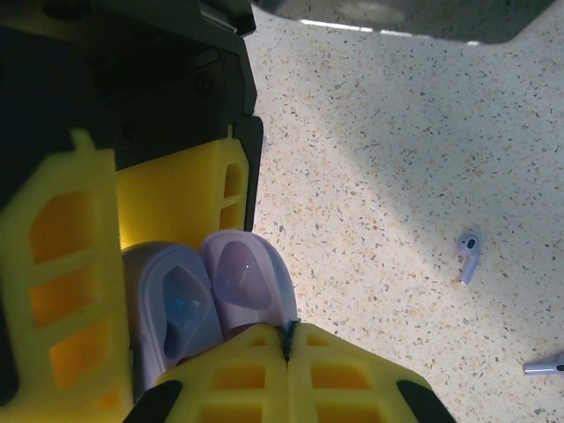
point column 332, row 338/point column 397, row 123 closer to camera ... Point column 332, row 338
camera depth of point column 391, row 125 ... 253 millimeters
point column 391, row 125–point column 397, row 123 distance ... 4 millimeters
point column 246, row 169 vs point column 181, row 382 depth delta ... 41 millimeters
